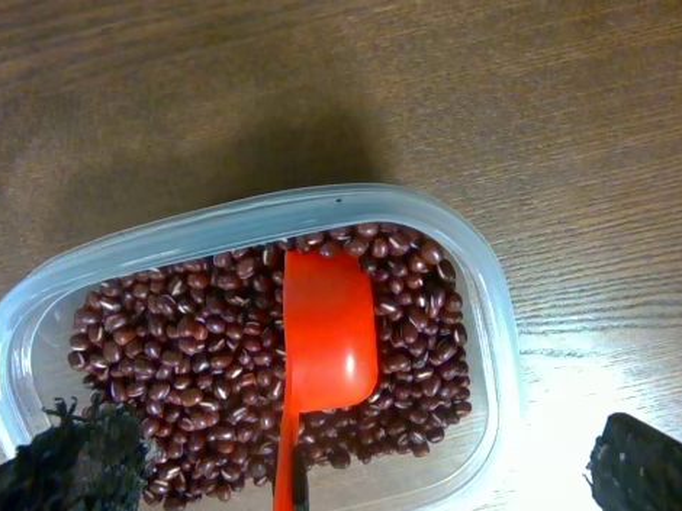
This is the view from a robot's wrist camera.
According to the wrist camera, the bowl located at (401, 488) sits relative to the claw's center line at 2.9 inches down.
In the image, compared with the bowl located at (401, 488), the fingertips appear higher.
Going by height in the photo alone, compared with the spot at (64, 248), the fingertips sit lower.
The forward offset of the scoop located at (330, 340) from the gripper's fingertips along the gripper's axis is 2.0 inches.
